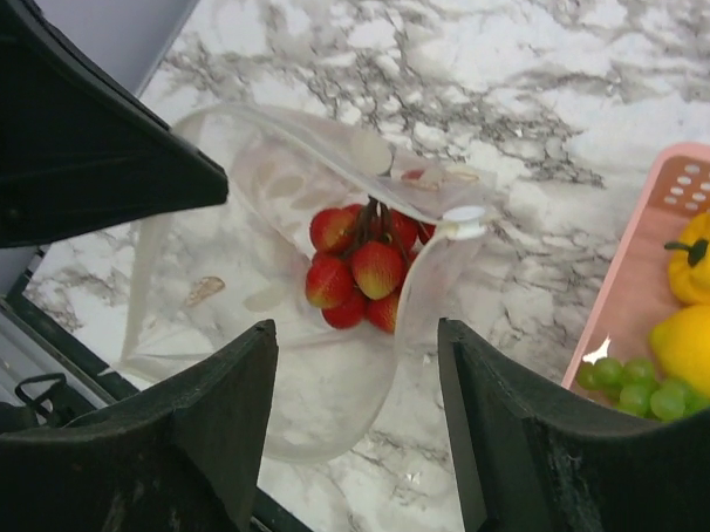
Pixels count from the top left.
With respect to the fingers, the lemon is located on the right.
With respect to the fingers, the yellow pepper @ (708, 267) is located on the right.
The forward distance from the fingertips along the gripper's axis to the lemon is 7 centimeters.
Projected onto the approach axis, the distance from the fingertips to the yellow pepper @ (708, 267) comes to 11 centimeters.
